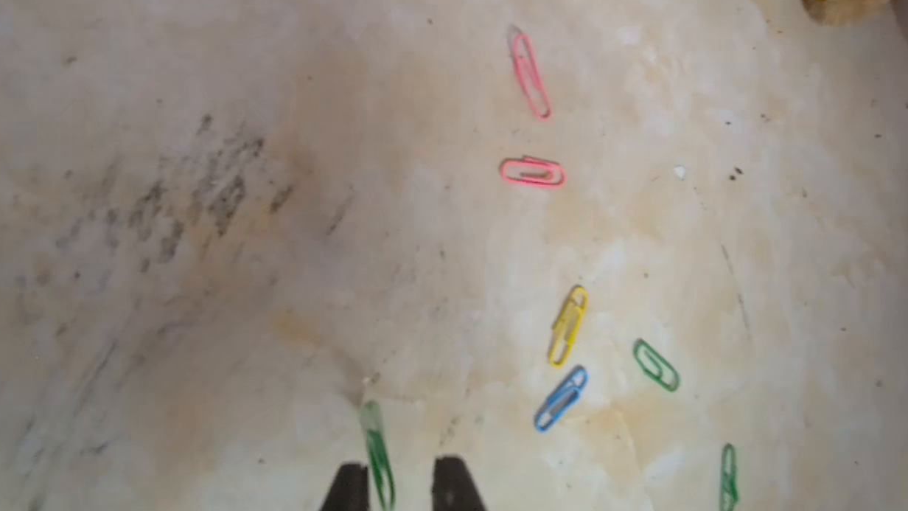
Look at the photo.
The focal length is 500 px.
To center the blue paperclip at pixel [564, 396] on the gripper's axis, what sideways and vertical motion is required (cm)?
It's 5.8 cm right and 4.6 cm down in the gripper's frame.

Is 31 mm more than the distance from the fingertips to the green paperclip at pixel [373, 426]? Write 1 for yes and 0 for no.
0

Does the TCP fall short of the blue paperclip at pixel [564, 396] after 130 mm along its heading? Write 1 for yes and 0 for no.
0

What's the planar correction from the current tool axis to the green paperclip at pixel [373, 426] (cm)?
You'd move 0.7 cm left and 2.9 cm down.

